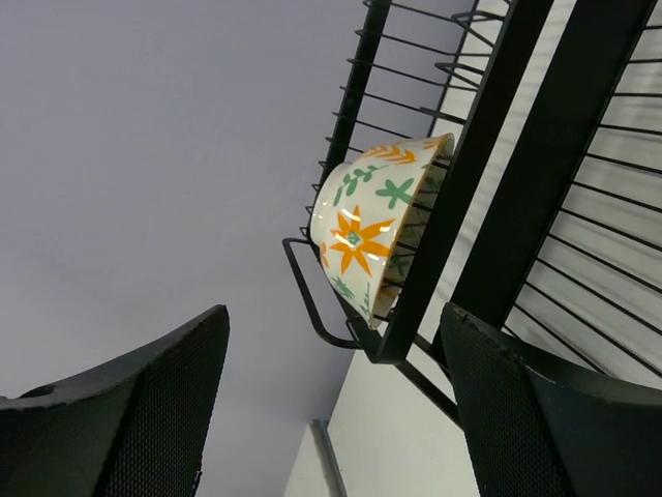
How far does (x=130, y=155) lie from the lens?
42.9cm

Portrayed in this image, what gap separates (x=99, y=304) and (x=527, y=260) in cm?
47.6

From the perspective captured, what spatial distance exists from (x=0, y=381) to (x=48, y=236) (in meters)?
0.207

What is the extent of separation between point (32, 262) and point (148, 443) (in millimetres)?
471

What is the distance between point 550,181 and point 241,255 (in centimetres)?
37.2

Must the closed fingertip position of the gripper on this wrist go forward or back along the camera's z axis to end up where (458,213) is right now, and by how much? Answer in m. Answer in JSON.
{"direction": "forward", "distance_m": 0.052}

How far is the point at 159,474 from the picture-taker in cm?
9.1

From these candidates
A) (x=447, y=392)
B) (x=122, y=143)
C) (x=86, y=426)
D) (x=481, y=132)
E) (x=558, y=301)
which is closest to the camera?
(x=86, y=426)

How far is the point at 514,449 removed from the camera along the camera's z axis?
0.090 metres

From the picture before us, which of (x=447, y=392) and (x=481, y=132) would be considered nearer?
(x=481, y=132)

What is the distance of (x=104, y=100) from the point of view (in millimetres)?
401

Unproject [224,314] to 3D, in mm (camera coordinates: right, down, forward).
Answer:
(-42, 22, 148)

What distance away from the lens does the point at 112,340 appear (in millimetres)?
515

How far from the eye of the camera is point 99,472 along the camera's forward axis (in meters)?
0.069

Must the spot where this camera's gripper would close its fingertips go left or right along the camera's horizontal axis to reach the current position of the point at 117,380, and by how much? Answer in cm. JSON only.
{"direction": "left", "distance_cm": 4.3}

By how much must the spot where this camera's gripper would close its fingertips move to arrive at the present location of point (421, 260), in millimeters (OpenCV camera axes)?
(42, -15, 54)

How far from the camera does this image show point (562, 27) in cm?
29.5

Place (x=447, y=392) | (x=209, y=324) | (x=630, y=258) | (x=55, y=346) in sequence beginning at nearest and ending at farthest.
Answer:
(x=209, y=324)
(x=630, y=258)
(x=447, y=392)
(x=55, y=346)

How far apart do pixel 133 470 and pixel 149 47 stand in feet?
1.381

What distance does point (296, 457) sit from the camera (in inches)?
27.76

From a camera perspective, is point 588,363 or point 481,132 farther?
point 588,363

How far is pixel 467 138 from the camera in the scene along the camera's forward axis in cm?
18.8

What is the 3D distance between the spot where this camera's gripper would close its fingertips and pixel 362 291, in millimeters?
42

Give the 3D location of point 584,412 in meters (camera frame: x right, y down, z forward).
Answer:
(0.040, 0.025, 0.065)

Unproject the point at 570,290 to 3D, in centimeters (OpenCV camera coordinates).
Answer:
(14.1, 2.2, 24.7)

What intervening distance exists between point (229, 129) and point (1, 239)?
0.880ft
